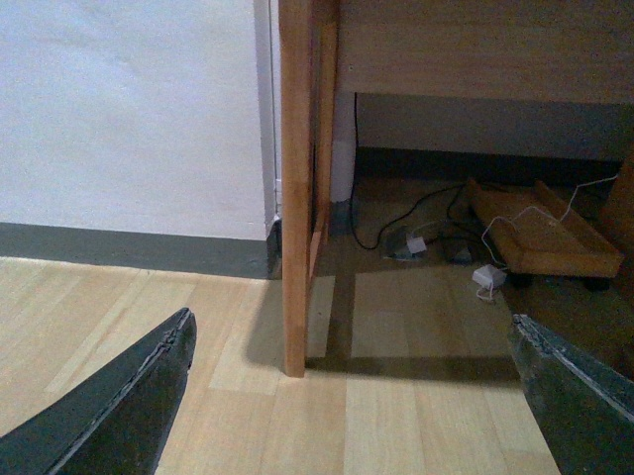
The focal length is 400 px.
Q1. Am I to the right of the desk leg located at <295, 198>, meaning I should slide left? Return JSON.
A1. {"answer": true}

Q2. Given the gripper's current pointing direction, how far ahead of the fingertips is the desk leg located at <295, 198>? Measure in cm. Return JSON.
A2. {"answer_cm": 40.5}

